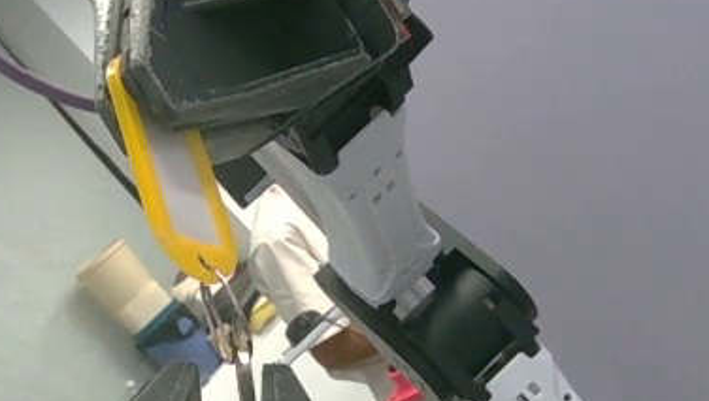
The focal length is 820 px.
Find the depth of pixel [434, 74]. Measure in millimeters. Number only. 797
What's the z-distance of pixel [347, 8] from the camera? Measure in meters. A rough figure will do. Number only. 0.21
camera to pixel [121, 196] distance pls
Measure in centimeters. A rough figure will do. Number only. 350
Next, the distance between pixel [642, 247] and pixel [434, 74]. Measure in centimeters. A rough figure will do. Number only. 25
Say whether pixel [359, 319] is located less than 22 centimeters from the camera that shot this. no
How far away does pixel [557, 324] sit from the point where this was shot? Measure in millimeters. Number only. 869
